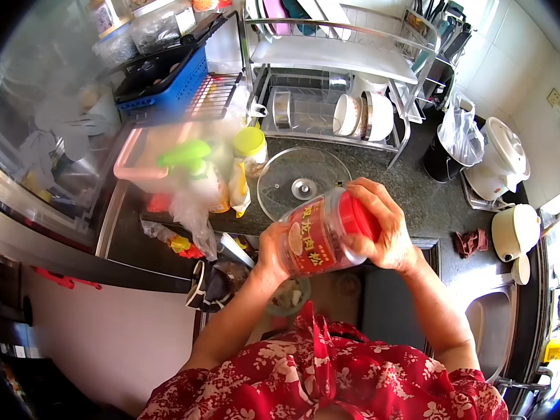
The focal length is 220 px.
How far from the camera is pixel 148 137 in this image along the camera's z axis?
479mm

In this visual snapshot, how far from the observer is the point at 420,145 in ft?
1.959

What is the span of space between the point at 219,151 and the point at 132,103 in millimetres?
245

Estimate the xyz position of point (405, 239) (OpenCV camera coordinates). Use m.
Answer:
(0.159, 0.037, 0.238)

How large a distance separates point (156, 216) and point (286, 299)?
0.718 meters

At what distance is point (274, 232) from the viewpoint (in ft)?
1.133

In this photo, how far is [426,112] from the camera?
1.913ft

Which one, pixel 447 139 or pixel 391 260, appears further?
pixel 447 139

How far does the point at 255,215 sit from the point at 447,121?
0.583 m

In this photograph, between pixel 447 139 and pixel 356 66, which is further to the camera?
pixel 447 139

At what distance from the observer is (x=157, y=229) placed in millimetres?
654

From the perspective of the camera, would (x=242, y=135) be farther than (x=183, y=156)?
Yes

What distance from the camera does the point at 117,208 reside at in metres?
0.463

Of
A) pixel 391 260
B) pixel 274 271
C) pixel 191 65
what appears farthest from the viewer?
pixel 191 65

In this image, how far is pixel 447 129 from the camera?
0.424 m

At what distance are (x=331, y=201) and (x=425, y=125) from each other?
24.06 inches

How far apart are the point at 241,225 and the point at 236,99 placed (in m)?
0.311

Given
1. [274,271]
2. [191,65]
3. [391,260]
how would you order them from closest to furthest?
[391,260] → [274,271] → [191,65]

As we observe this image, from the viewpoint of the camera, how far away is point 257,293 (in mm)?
324

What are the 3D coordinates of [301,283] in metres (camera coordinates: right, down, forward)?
(0.100, 0.346, 0.977)

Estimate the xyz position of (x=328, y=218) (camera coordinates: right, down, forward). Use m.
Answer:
(0.064, 0.011, 0.280)

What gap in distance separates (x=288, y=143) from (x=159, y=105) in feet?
1.222

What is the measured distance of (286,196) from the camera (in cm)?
54.5
